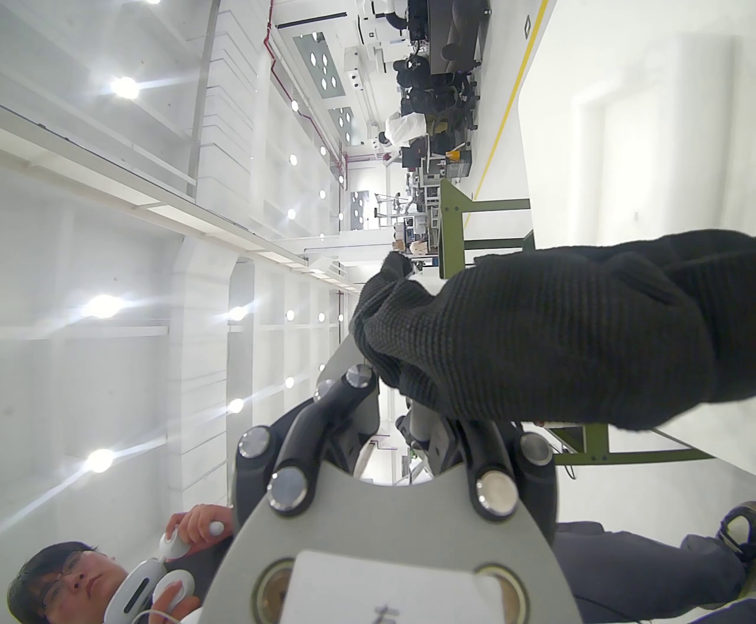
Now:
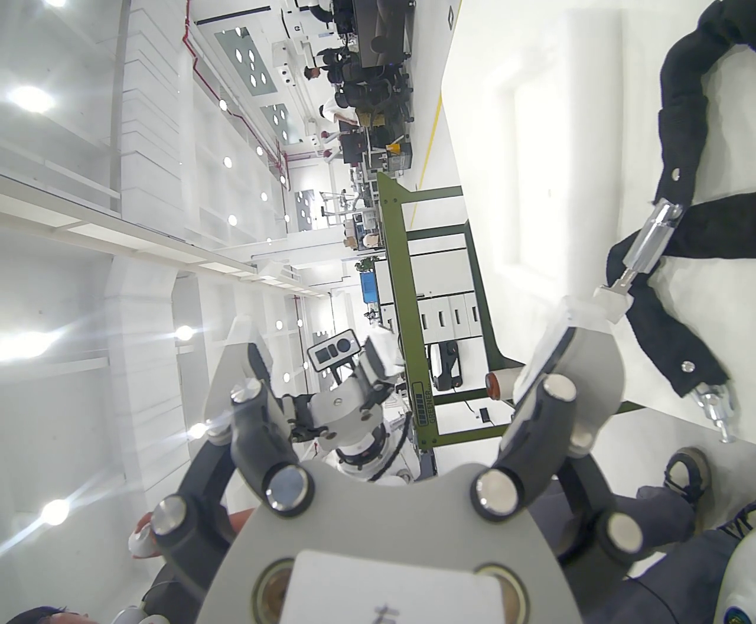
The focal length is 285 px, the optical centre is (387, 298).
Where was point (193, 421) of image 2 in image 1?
[233, 395]
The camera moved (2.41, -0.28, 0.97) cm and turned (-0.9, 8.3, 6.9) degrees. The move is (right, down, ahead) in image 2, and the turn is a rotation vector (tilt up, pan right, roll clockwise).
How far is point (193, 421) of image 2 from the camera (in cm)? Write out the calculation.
In image 1: (233, 395)
Lens distortion: too large to triangulate
Depth by eye ~ 426.9 cm
